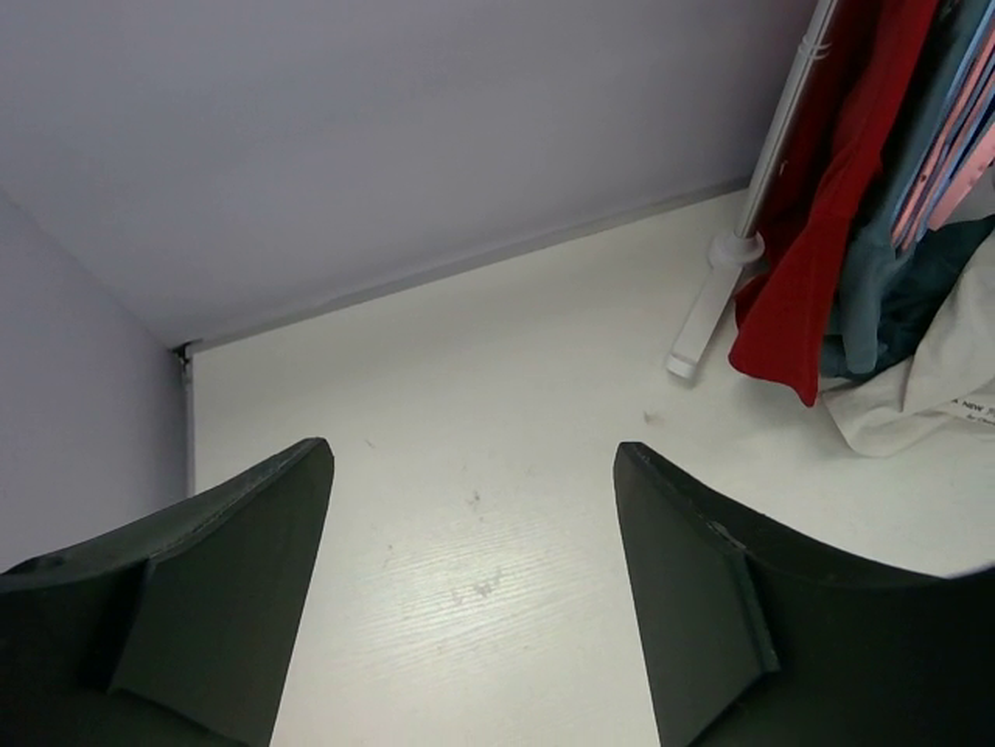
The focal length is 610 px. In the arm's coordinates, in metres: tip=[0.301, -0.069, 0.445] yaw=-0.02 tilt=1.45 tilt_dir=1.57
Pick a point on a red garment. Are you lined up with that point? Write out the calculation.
Red garment: pixel (824, 218)
Where the gripper would land, going straight down: (544, 674)
Error right in the image ≈ 0.207 m
Error up in the image ≈ 0.244 m
Image right, in the arm's axes = (cos(yaw), sin(yaw)) = (cos(-0.02), sin(-0.02)) = (1.000, -0.020)
Image up, in the arm's axes = (-sin(yaw), cos(yaw)) = (0.020, 1.000)
Move = error right · image right + error up · image up = 0.207 · (1.000, -0.020) + 0.244 · (0.020, 1.000) = (0.212, 0.240) m
New position = tip + move = (0.301, -0.069) + (0.212, 0.240) = (0.513, 0.171) m
Distance to move = √(0.212² + 0.240²) = 0.320 m
Lined up (within 0.02 m)? 0.320 ≥ 0.02, so no
